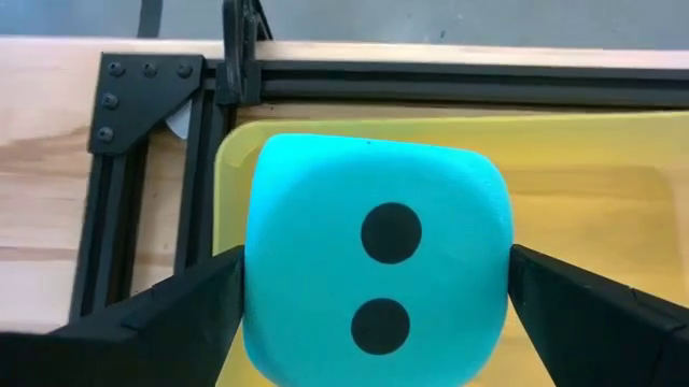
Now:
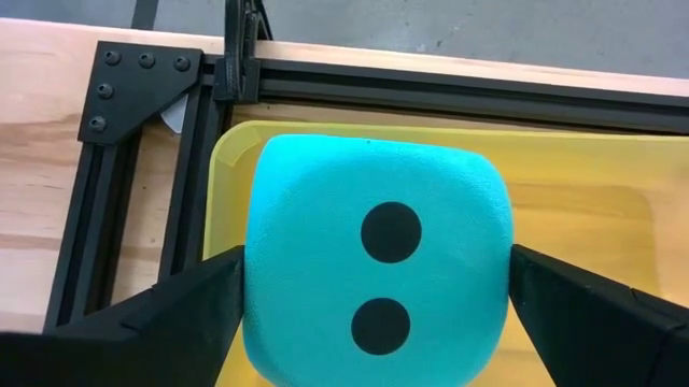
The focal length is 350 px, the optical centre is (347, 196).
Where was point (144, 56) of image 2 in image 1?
[147, 65]
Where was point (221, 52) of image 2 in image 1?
[221, 56]
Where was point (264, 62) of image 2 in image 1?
[264, 64]
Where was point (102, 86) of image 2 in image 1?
[108, 97]
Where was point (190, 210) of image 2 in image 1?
[199, 214]
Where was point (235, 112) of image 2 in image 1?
[238, 114]
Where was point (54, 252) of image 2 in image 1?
[72, 262]
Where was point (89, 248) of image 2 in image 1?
[105, 257]
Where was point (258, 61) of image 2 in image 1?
[259, 63]
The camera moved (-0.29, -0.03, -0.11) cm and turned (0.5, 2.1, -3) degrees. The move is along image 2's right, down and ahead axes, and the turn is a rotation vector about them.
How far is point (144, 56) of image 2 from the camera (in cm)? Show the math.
Match in image 1: (147, 65)
Lens distortion: small
With the camera's turn undone = (147, 65) rotated by (-0.5, -2.1, 3) degrees = (138, 55)
Shift in x = 138 - 144 = -6 px, too small to triangulate
Depth by eye ≈ 19.4 cm
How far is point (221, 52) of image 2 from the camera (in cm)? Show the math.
Match in image 1: (221, 56)
Lens distortion: small
With the camera's turn undone = (221, 56) rotated by (-0.5, -2.1, 3) degrees = (214, 51)
Shift in x = 214 - 221 = -7 px, too small to triangulate
Depth by eye ≈ 21.4 cm
